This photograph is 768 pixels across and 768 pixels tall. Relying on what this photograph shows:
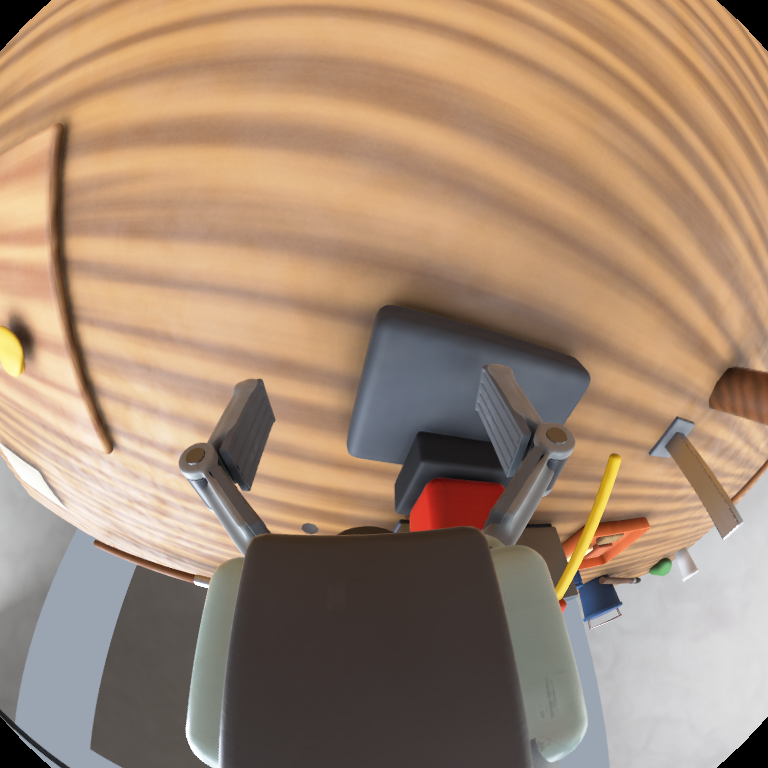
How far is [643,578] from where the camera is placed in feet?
5.428

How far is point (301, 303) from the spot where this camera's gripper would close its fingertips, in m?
0.070

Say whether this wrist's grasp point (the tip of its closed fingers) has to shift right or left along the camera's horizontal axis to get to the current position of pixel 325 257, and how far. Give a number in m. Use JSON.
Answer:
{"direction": "left", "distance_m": 0.026}

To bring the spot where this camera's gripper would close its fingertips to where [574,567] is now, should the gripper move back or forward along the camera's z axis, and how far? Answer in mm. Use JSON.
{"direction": "forward", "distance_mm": 50}

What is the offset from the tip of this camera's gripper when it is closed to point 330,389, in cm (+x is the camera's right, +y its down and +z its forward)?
(-3.0, 0.0, 6.1)

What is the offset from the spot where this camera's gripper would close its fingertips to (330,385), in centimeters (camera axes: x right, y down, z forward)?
(-3.0, -0.3, 5.9)

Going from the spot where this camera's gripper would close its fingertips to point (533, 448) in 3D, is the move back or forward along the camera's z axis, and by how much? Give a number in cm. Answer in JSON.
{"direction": "back", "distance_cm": 4.8}

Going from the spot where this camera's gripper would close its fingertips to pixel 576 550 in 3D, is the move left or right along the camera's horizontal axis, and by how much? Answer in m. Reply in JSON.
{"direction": "right", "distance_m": 0.163}

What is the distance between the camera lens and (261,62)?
83mm

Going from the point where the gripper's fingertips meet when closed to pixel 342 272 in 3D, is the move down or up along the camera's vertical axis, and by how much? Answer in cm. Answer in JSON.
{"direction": "up", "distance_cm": 6.3}

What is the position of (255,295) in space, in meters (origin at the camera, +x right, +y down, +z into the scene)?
(-0.074, -0.051, 0.160)

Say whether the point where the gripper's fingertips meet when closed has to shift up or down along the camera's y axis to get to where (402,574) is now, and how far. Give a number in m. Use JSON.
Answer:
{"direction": "down", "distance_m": 0.017}

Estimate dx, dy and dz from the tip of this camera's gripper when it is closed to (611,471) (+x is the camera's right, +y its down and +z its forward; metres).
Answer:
(0.178, 0.063, 0.046)

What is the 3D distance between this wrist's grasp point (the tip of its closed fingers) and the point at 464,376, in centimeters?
5.2

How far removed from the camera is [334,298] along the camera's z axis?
16.3 centimetres

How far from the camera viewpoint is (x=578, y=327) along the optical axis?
17.1cm

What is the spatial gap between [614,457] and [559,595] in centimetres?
12.8

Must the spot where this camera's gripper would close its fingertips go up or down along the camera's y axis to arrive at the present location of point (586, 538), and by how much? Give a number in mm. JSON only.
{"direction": "down", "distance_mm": 120}
